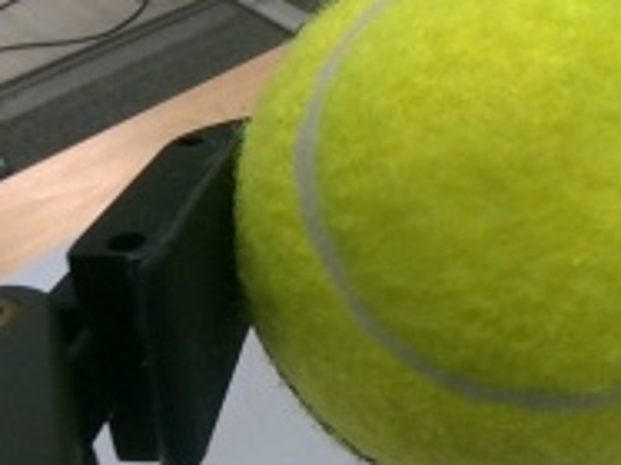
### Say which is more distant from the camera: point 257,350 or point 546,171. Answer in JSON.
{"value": "point 257,350"}

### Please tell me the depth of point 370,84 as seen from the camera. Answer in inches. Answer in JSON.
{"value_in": 3.1}

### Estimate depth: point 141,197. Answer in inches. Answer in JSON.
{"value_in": 3.6}

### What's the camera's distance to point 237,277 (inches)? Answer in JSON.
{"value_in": 4.0}

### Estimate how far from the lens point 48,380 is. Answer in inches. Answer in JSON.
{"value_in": 2.8}

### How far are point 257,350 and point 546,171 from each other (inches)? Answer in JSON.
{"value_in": 10.5}

